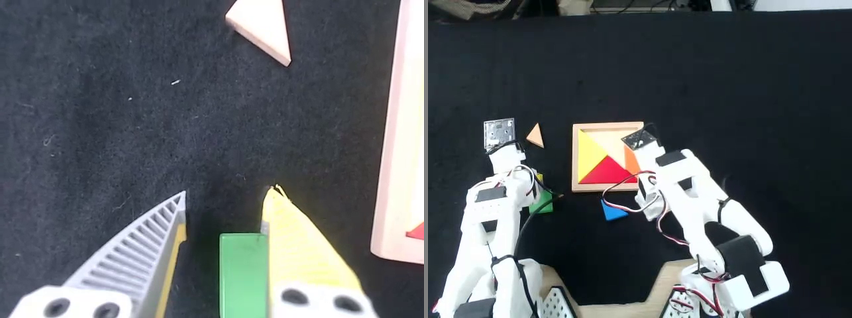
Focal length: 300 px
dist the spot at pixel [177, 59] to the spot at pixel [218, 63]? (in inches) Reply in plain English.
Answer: ~0.7 inches
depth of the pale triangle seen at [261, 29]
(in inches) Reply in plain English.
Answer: The pale triangle seen at [261, 29] sits about 5.1 inches away.
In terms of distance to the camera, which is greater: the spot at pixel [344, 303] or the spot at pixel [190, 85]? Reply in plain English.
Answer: The spot at pixel [190, 85] is further away.
